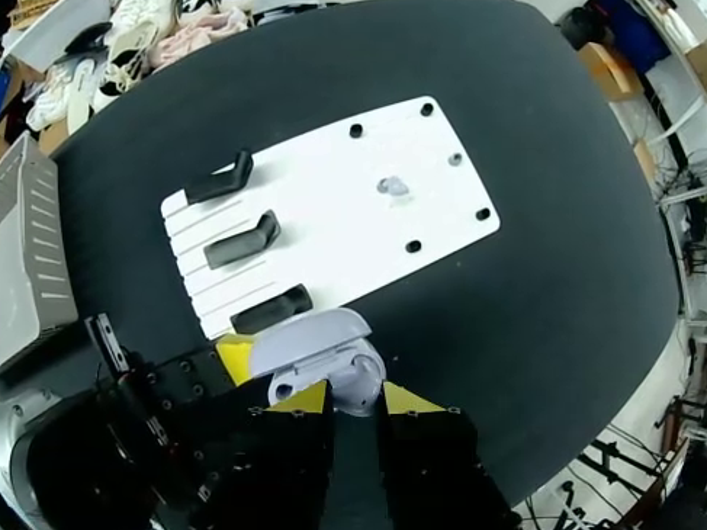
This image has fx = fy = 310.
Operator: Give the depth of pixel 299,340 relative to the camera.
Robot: Roughly 105 mm
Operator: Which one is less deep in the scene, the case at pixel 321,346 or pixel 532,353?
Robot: The case at pixel 321,346
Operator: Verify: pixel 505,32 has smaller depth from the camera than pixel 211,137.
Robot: No
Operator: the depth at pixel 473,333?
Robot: Roughly 279 mm
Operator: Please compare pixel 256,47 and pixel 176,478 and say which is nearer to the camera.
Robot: Pixel 176,478
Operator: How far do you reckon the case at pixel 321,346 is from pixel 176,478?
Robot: Roughly 114 mm
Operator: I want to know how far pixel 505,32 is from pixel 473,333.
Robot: Roughly 438 mm
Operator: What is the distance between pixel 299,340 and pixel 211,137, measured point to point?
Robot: Roughly 259 mm
